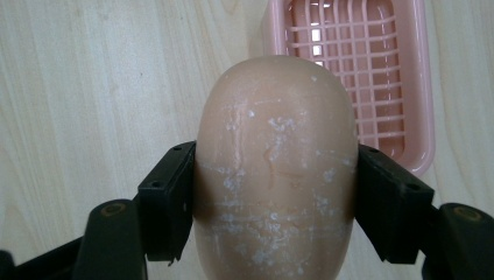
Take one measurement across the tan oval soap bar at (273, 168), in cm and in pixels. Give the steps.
Actual size ≈ 4.8 cm
Opposite edges: (196, 168), (354, 168)
Apparent size = 354 - 196 = 158 px
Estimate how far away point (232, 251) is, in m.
0.07
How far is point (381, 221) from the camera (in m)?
0.07
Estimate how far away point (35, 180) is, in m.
0.17
